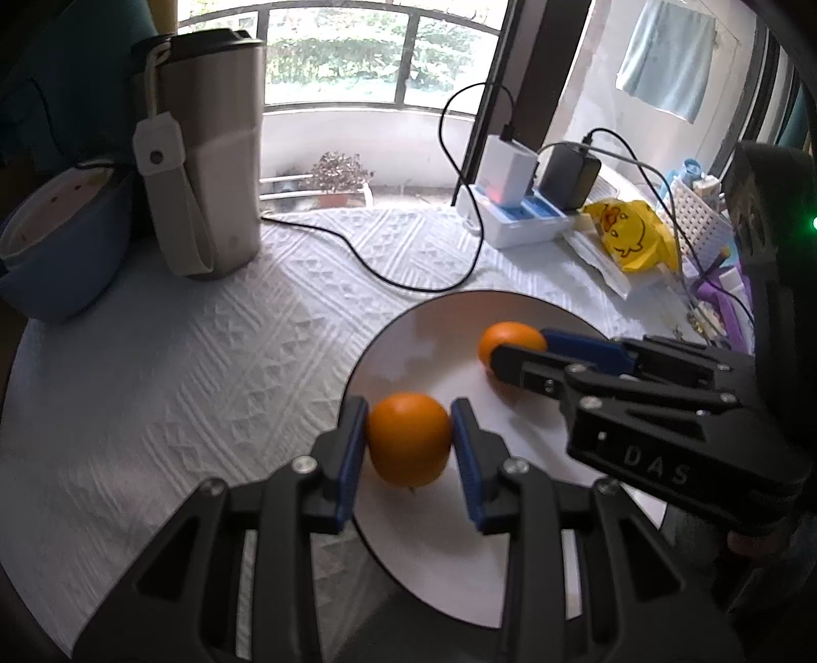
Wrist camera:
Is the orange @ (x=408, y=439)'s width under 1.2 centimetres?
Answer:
No.
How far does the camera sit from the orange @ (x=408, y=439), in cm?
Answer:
9.5
